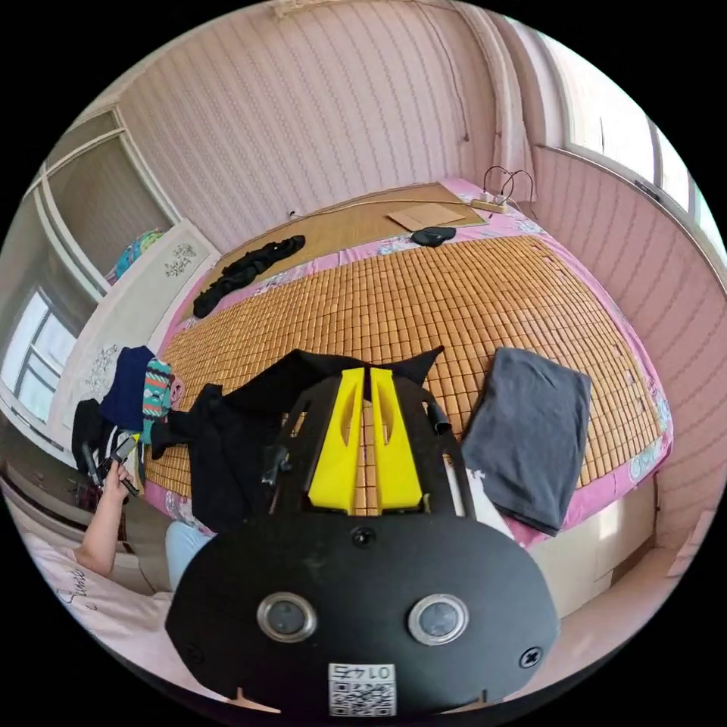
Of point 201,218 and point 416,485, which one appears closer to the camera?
point 416,485

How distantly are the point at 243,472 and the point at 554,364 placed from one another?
0.706m

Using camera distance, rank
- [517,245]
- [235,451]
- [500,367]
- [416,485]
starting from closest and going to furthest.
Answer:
[416,485]
[500,367]
[235,451]
[517,245]

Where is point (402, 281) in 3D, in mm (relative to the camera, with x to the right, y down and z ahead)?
(114, -260, 584)

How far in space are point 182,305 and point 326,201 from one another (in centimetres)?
124.2

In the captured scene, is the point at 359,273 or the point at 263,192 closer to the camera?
the point at 359,273

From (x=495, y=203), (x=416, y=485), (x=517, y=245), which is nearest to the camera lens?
(x=416, y=485)

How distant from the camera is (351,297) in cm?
60.6

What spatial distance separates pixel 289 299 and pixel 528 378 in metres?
0.733

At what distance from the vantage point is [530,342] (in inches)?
14.87

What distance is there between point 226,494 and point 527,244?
1.173 meters

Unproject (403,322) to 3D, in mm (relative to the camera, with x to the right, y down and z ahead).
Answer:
(96, -115, 503)

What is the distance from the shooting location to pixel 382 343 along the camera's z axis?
1.609ft

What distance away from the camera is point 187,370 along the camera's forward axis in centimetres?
70.4

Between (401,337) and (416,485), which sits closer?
(416,485)

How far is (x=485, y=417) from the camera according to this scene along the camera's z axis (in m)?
0.316

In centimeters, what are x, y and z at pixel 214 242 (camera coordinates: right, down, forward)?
(-123.8, -105.9, 131.8)

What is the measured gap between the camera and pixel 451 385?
1.276 ft

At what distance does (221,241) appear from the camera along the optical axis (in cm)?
132.1

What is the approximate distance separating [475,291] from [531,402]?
32.3 cm

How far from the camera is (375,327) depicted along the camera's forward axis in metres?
0.521

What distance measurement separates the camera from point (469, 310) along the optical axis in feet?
1.526

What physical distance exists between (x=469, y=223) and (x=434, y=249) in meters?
0.265
